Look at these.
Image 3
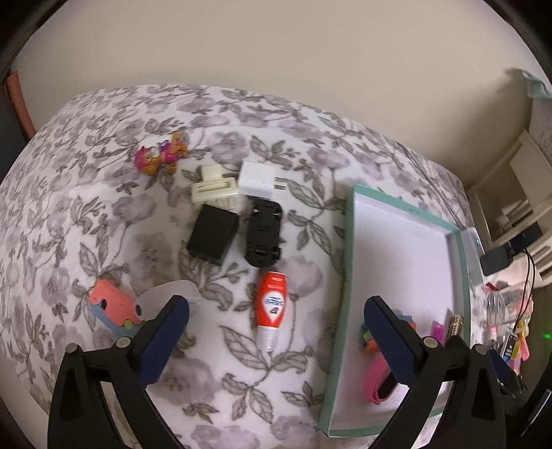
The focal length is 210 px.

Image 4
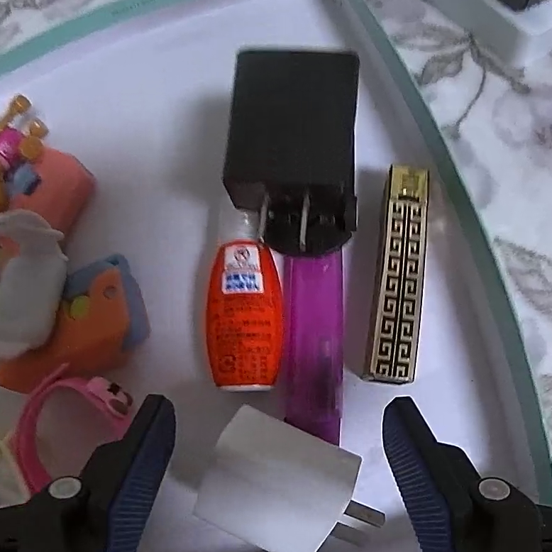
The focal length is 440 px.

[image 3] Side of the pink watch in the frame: right.
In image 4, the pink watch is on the left.
